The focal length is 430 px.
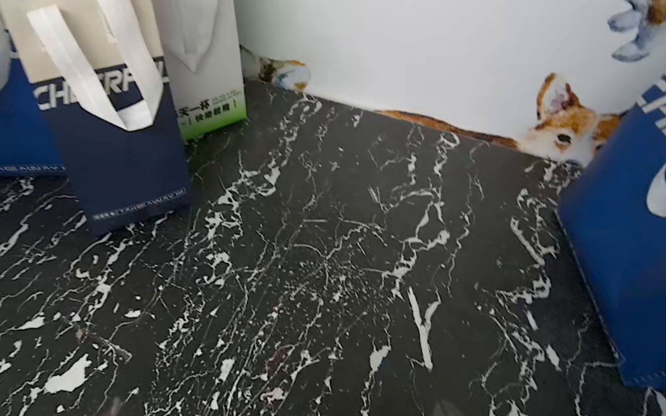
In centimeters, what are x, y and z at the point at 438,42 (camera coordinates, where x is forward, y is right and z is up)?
(58.6, 13.8, 20.7)

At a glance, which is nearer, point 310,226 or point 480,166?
point 310,226

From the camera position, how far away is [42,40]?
1.043ft

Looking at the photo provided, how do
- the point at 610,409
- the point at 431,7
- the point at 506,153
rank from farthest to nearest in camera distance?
the point at 506,153 → the point at 431,7 → the point at 610,409

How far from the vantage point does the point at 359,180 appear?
1.823ft

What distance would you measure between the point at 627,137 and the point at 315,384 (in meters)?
0.363

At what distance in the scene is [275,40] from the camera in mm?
659

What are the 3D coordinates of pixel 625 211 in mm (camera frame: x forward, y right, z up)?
(427, 262, -1)

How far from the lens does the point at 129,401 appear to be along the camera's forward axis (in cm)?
36.8

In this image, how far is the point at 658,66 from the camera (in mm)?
533

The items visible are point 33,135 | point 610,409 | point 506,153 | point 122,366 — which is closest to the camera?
point 122,366

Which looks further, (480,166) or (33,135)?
(480,166)

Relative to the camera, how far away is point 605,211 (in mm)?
450

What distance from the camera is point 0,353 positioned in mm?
382

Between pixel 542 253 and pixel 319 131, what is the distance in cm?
30.6

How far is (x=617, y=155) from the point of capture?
17.65 inches

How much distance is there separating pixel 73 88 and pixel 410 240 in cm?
36.9

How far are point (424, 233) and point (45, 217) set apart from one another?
44.4cm

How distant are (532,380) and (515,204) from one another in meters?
0.204

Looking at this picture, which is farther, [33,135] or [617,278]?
[33,135]

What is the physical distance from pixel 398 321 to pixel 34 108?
17.65 inches

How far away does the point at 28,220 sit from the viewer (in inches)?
18.70

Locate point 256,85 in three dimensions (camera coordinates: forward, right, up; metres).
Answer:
(0.672, -0.125, 0.183)
